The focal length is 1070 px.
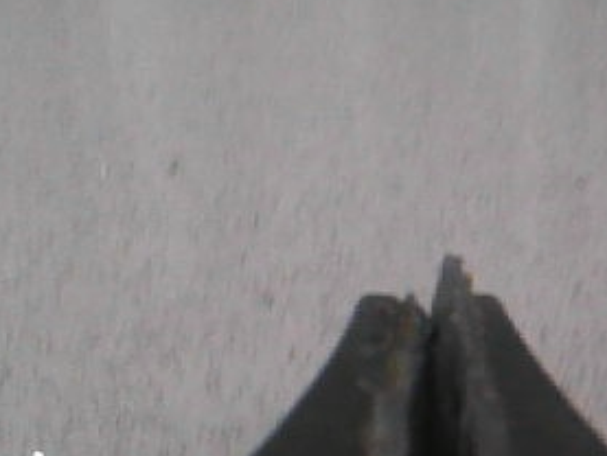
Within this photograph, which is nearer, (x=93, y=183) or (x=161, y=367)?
(x=161, y=367)

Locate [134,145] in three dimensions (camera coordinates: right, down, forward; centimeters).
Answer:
(-7.9, -3.9, 51.8)

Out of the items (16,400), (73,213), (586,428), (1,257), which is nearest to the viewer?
(586,428)

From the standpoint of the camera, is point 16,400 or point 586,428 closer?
point 586,428

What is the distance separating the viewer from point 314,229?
43.3 centimetres

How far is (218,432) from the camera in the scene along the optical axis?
1.068ft

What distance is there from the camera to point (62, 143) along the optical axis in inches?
20.64

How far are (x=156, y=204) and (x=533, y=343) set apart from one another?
0.586 ft

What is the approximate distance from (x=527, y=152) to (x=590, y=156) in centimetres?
2.9

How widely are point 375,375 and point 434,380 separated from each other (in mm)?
15

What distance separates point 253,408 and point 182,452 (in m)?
0.025

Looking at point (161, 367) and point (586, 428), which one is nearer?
point (586, 428)

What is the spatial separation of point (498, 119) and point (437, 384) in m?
0.429

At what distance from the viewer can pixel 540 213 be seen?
434mm

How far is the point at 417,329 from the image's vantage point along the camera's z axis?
0.372 feet

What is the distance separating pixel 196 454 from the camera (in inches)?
12.50

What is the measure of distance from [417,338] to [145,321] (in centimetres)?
27.9

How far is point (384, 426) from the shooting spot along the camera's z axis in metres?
0.090

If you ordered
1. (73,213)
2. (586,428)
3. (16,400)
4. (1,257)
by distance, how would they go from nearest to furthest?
(586,428), (16,400), (1,257), (73,213)

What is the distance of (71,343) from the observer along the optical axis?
14.66 inches

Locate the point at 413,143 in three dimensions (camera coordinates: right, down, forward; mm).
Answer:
(52, -40, 506)

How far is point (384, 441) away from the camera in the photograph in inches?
3.46

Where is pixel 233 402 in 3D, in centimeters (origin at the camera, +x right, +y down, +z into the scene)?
(-2.1, 5.2, 33.8)
